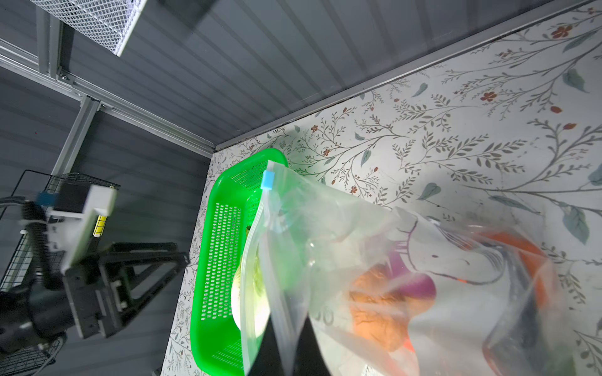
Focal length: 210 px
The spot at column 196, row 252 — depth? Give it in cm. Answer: ~69.3 centimeters
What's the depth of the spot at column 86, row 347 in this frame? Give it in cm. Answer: ~56.4 centimeters
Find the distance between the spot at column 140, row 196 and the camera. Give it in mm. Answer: ~689 millimeters
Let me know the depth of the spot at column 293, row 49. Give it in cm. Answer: ~41.5 centimeters
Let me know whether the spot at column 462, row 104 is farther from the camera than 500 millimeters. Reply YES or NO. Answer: NO
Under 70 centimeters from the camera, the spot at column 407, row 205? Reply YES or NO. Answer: YES
